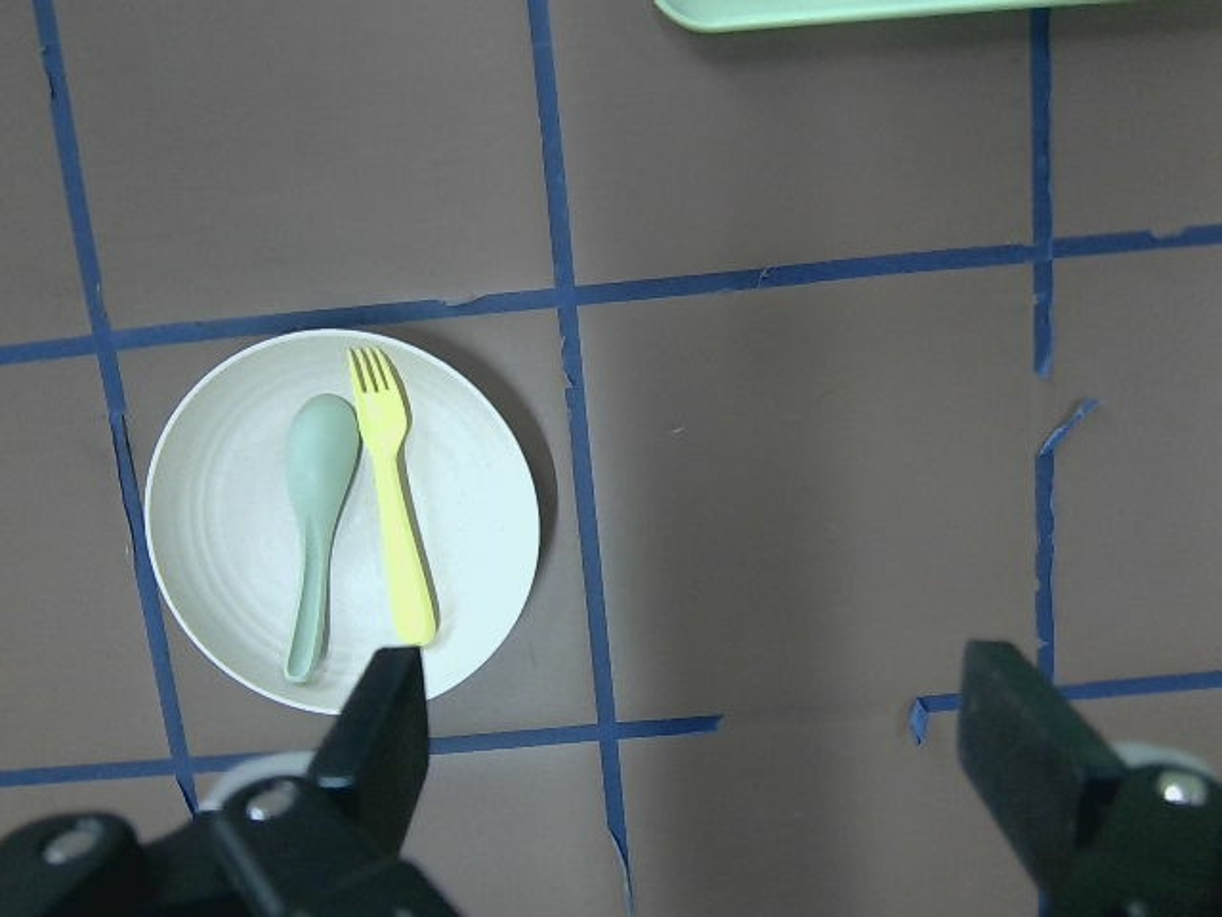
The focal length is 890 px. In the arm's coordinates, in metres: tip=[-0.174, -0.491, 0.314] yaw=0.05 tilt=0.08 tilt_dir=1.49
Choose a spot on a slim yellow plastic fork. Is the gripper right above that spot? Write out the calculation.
Slim yellow plastic fork: at (375, 383)
Where the gripper would land: (657, 452)
Gap right in the image ≈ -0.141 m
Gap up in the image ≈ 0.039 m
Image right, in the arm's axes = (cos(yaw), sin(yaw)) = (cos(0.05), sin(0.05)) = (0.999, 0.050)
Image up, in the arm's axes = (-sin(yaw), cos(yaw)) = (-0.050, 0.999)
Move = gap right × image right + gap up × image up = -0.141 × (0.999, 0.050) + 0.039 × (-0.050, 0.999) = (-0.143, 0.032) m
Goal = tip + move = (-0.174, -0.491) + (-0.143, 0.032) = (-0.317, -0.459) m
Distance to move = √((-0.143)² + 0.032²) = 0.147 m
Lined up (within 0.02 m)? 0.147 ≥ 0.02, so no
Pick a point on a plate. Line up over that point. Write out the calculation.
Plate: at (218, 511)
Where the gripper would land: (657, 452)
Gap right in the image ≈ -0.229 m
Gap up in the image ≈ -0.026 m
Image right, in the arm's axes = (cos(yaw), sin(yaw)) = (cos(0.05), sin(0.05)) = (0.999, 0.050)
Image up, in the arm's axes = (-sin(yaw), cos(yaw)) = (-0.050, 0.999)
Move = gap right × image right + gap up × image up = -0.229 × (0.999, 0.050) + (-0.026) × (-0.050, 0.999) = (-0.227, -0.037) m
Goal = tip + move = (-0.174, -0.491) + (-0.227, -0.037) = (-0.401, -0.528) m
Distance to move = √((-0.227)² + (-0.037)²) = 0.230 m
Lined up already (within 0.02 m)? 0.230 ≥ 0.02, so no
